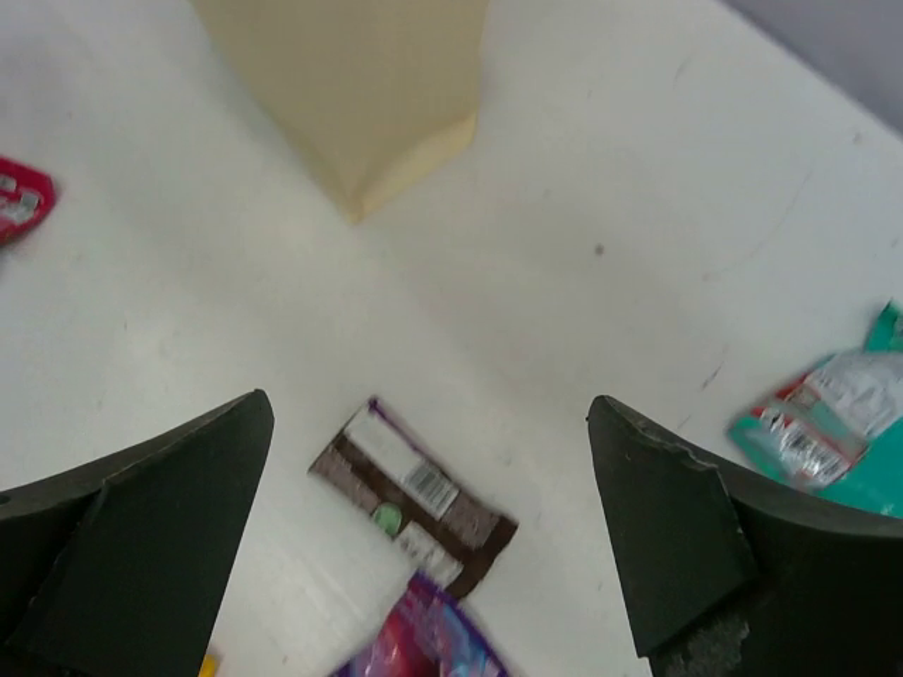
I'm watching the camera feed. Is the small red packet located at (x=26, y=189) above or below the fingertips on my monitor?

above

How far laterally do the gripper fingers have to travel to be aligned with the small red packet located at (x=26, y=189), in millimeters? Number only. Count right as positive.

-318

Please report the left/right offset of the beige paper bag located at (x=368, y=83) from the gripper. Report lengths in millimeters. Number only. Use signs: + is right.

-42

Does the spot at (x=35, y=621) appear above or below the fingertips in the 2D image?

below

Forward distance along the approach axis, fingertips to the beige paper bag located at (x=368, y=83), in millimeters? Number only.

229

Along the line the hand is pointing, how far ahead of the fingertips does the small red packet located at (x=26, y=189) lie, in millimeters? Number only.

269

